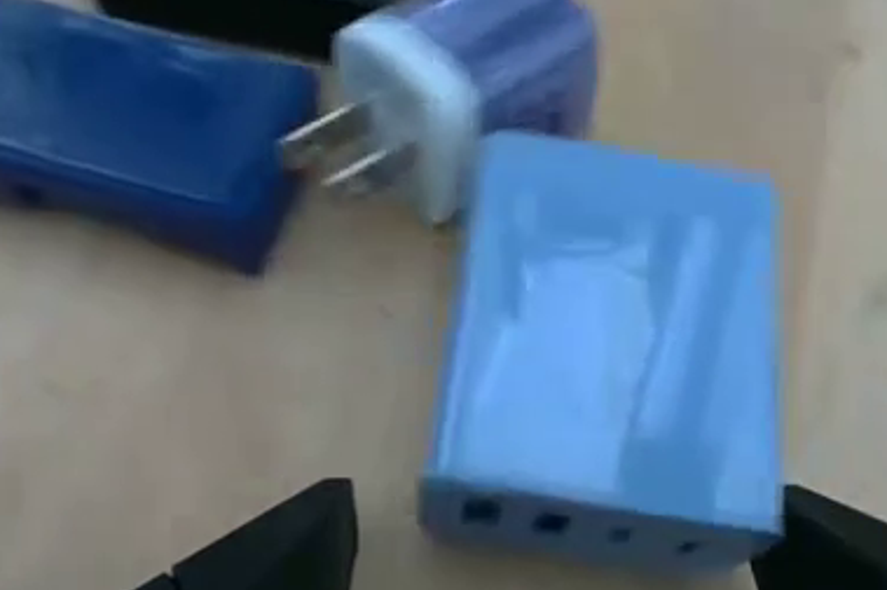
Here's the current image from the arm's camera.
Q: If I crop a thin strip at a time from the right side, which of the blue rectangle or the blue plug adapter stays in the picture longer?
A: the blue rectangle
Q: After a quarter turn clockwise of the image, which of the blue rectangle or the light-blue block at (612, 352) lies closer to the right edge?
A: the blue rectangle
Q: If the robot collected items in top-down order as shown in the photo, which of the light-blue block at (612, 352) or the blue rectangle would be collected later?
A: the light-blue block
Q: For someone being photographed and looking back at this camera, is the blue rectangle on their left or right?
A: right
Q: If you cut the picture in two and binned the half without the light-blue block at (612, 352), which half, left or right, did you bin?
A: left
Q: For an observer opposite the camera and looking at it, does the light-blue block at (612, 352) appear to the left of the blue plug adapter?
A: yes
